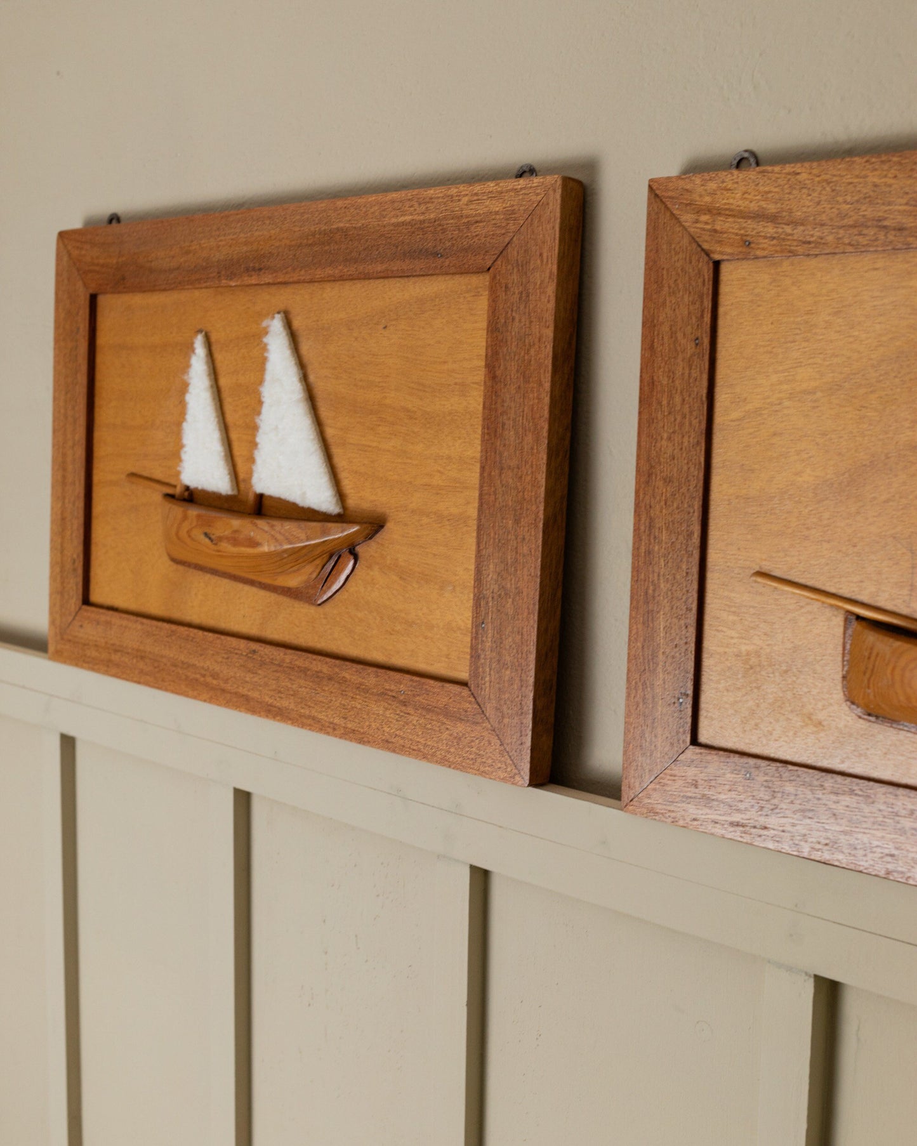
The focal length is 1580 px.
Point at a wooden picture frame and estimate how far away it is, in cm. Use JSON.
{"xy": [508, 461], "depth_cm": 75.0}
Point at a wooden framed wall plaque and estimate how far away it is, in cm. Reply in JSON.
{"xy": [325, 461], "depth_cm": 82.0}
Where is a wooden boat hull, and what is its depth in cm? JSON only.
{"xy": [264, 547], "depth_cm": 83.4}
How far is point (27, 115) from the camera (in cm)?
100.7
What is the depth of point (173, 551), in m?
0.894
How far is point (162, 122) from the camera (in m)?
0.923
